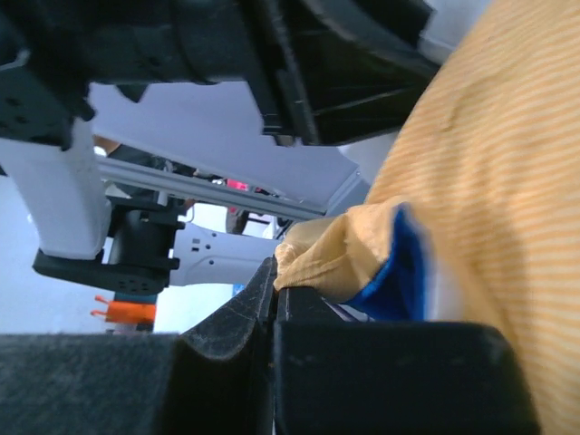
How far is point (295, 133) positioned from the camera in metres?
0.200

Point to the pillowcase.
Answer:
[543, 207]

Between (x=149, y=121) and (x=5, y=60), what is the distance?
542 mm

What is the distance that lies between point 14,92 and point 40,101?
11mm

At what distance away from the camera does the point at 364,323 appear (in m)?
0.036

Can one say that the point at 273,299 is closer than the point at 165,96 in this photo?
Yes

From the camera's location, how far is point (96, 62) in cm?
20.4

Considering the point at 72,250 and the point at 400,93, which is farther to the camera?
the point at 72,250

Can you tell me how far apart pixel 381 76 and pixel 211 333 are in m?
0.151

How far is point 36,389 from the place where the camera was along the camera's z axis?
0.032 metres

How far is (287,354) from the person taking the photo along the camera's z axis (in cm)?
3.4

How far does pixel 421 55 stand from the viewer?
0.578 feet

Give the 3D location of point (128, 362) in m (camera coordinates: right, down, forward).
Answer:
(-0.014, 0.012, 0.034)

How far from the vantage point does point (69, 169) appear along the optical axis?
28.2cm

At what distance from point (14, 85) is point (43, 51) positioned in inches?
0.90

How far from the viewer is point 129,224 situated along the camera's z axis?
43.3 cm

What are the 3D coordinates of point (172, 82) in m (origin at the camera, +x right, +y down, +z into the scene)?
(-0.060, -0.070, 0.203)

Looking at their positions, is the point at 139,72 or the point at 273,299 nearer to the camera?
the point at 273,299
